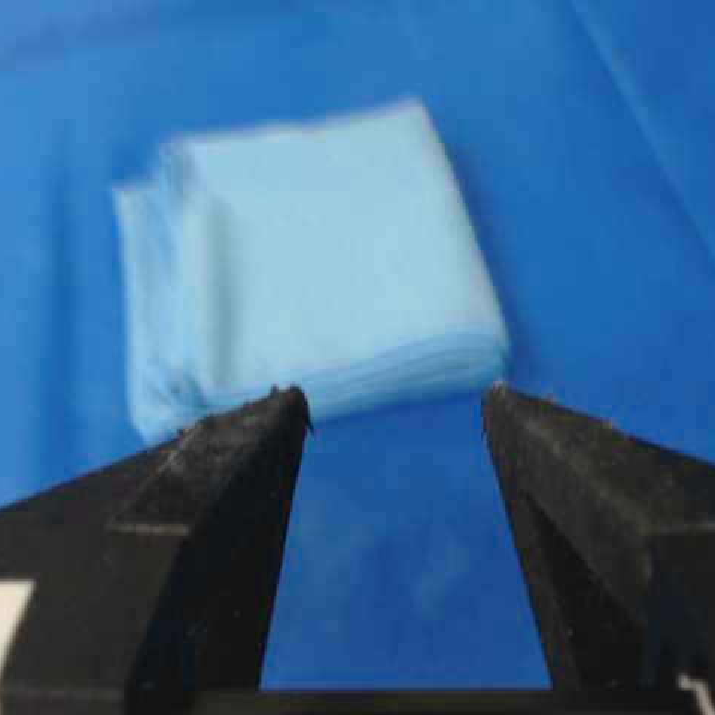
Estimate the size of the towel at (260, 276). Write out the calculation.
Physical span ≈ 14.9 cm
Edge pixels: (125, 298), (476, 243)
Span in the image = √((476 - 125)² + (298 - 243)²) = 355 px
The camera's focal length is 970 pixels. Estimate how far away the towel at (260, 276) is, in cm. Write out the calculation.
Depth = focal length × physical span / span in the image = 970 × 14.9 / 355 = 40.7 cm
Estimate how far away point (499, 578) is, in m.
0.322
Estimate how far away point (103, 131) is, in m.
0.475
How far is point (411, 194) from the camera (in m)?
0.429
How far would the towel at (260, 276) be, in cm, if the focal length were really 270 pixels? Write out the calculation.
Depth = focal length × physical span / span in the image = 270 × 14.9 / 355 = 11.3 cm
